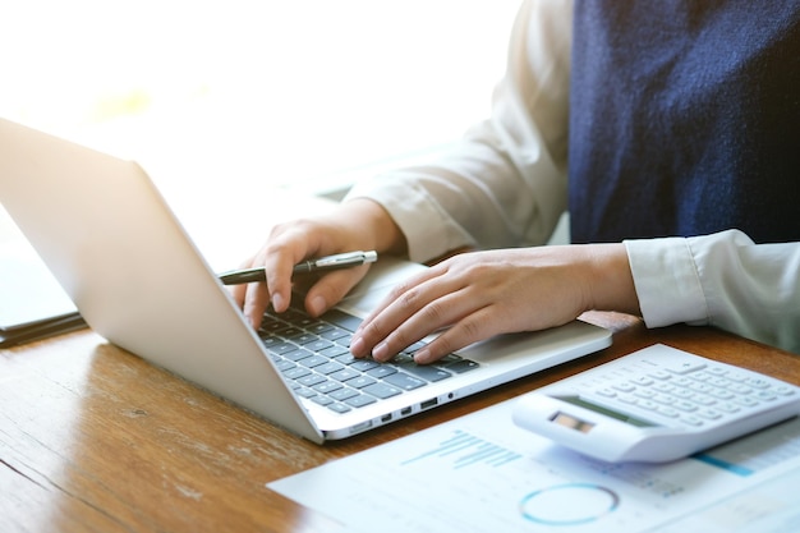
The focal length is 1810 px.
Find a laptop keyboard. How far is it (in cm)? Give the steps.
Pixel: (335, 361)
Opposite edges: (258, 335), (473, 368)
Size in the image = sqrt((473 - 258)**2 + (368 - 335)**2) = 218 px
True size ~ 13.8 cm
Distance from the camera = focal length * true size / size in the image = 1810 * 13.8 / 218 = 114.6 cm
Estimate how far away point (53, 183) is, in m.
1.118
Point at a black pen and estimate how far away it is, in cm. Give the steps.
Pixel: (303, 267)
Opposite edges: (220, 280), (377, 256)
Size in the image = sqrt((377 - 220)**2 + (280 - 256)**2) = 159 px
True size ~ 11.4 cm
Distance from the camera = focal length * true size / size in the image = 1810 * 11.4 / 159 = 129.8 cm
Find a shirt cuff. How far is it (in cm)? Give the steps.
Pixel: (414, 217)
Opposite edges: (366, 180), (456, 248)
Size in the image = sqrt((456 - 366)**2 + (248 - 180)**2) = 113 px
True size ~ 9.0 cm
Distance from the camera = focal length * true size / size in the image = 1810 * 9.0 / 113 = 144.2 cm
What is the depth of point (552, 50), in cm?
161.9
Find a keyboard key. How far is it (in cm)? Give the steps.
Pixel: (427, 372)
Opposite edges: (401, 367), (451, 376)
Size in the image = sqrt((451 - 401)**2 + (376 - 367)**2) = 51 px
True size ~ 3.2 cm
Distance from the camera = focal length * true size / size in the image = 1810 * 3.2 / 51 = 113.6 cm
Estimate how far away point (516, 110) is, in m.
1.612
